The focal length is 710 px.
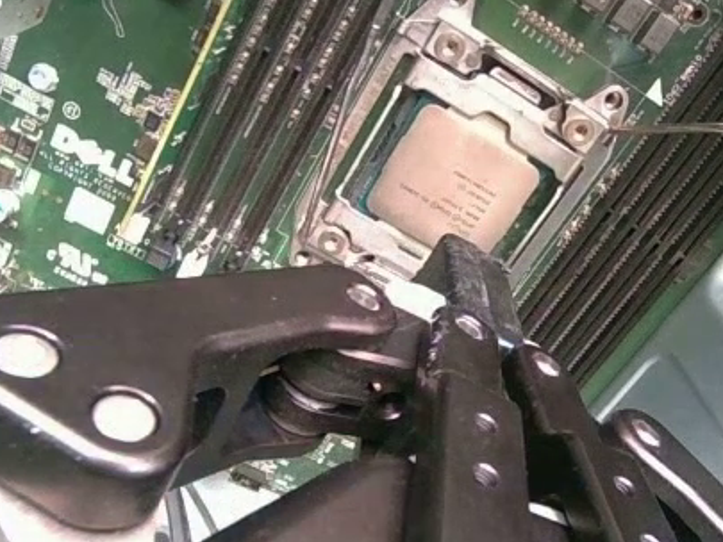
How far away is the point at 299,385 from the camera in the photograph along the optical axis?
0.109 metres

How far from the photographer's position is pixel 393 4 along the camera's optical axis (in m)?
0.208

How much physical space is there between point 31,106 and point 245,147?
2.61 inches

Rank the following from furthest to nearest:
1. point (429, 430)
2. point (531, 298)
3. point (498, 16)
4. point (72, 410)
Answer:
point (531, 298), point (498, 16), point (429, 430), point (72, 410)

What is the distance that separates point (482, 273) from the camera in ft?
0.533

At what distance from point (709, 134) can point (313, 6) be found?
126mm

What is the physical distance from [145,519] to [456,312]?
0.072m

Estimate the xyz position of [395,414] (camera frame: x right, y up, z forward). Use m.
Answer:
(0.006, -0.023, 0.114)

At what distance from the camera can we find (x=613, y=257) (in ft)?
0.762

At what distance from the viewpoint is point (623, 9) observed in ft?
0.655

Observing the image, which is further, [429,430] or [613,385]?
[613,385]

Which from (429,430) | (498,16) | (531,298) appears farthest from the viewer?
(531,298)

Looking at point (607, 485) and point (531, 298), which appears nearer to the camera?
point (607, 485)

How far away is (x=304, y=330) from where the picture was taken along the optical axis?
0.099 metres

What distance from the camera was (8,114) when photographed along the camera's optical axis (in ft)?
0.750

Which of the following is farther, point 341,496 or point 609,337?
point 609,337

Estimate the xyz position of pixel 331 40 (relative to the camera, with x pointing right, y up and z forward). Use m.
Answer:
(-0.009, 0.067, 0.212)

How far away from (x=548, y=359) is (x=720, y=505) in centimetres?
3.9

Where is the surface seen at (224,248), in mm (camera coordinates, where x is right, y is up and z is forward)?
(-44, 7, 234)

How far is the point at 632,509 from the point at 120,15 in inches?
7.72

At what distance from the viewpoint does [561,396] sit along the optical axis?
0.116 m

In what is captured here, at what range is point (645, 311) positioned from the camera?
0.239 meters
